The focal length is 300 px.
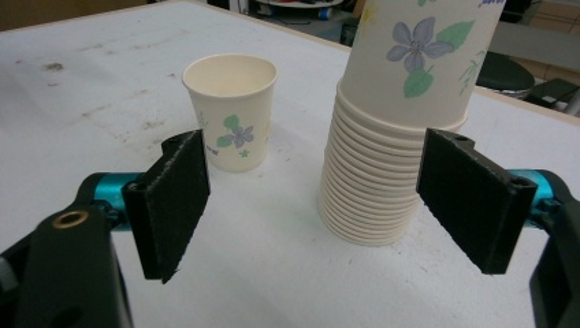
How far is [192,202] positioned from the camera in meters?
0.089

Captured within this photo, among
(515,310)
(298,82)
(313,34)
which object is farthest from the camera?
(313,34)

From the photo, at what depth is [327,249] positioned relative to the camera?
0.677 ft

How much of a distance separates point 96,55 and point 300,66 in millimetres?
294

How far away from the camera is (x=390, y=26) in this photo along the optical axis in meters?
0.128

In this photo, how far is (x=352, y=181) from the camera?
180mm

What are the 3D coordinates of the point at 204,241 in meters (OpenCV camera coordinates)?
(-0.059, 0.054, 0.206)

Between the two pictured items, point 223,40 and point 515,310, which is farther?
point 223,40

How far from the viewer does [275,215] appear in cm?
22.6

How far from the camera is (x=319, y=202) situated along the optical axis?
0.744ft

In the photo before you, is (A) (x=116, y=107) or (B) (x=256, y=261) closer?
(B) (x=256, y=261)

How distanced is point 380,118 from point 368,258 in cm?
10.4

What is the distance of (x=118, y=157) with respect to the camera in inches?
10.43

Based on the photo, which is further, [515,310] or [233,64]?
[233,64]

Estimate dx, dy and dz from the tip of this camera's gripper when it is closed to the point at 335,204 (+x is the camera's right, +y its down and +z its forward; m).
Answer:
(0.022, 0.021, 0.090)

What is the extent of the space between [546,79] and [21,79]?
2.608 meters

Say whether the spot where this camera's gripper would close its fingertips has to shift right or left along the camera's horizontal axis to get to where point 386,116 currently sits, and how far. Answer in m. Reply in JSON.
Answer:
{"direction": "right", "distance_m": 0.039}

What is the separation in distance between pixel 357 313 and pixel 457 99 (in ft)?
0.427

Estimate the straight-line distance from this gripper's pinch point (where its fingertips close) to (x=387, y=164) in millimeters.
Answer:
65

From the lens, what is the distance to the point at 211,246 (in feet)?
0.665

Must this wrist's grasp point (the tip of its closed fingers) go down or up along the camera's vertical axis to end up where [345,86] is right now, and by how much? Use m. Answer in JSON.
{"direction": "up", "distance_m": 0.049}

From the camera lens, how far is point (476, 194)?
0.244 feet

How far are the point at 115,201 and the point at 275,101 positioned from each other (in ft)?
0.953

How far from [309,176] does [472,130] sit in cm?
20.4

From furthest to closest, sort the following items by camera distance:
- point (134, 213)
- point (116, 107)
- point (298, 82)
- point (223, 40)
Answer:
point (223, 40) > point (298, 82) > point (116, 107) > point (134, 213)

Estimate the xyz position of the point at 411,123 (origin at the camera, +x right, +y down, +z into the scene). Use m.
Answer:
(0.059, -0.019, 0.144)

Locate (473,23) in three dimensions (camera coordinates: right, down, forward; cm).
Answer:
(7.3, -5.6, 11.7)
